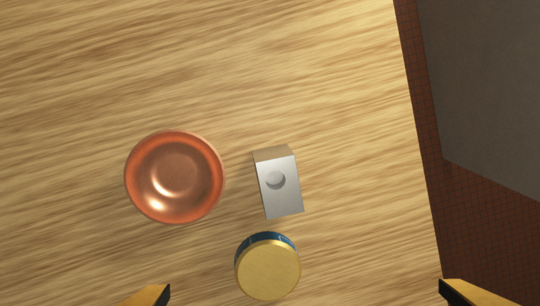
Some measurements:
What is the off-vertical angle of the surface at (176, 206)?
52 degrees
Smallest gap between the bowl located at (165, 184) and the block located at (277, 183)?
3.5 cm
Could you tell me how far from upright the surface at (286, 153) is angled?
1 degree
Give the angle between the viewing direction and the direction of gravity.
14 degrees
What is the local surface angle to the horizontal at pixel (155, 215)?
70 degrees
